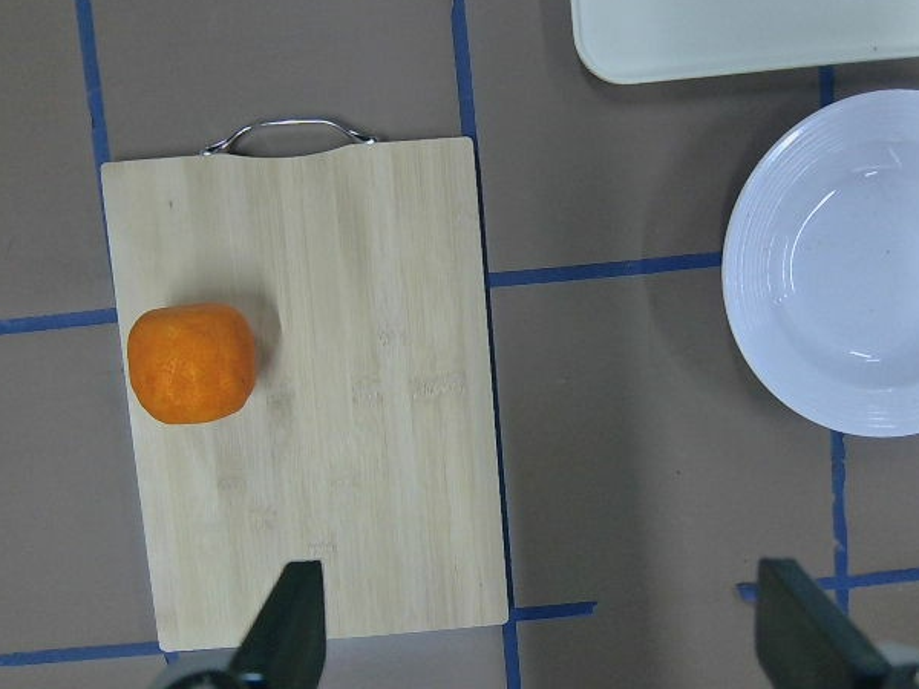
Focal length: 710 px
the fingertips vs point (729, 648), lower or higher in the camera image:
higher
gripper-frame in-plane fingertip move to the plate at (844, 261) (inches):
right 9.2; up 2.5
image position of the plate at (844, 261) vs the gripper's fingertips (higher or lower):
higher
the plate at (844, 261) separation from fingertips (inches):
16.2
